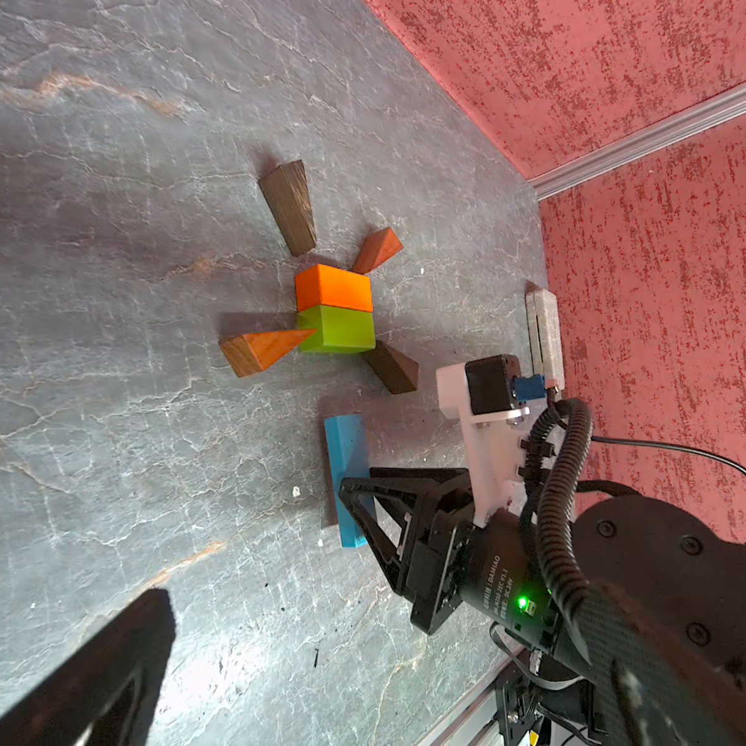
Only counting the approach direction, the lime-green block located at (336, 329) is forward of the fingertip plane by 24 centimetres.
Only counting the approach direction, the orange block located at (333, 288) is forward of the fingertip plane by 26 centimetres.
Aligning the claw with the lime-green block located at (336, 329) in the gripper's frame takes 3 centimetres left and 4 centimetres down.
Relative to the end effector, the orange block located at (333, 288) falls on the left.
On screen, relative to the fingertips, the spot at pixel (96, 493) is higher.
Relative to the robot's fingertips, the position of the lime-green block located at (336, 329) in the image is higher.
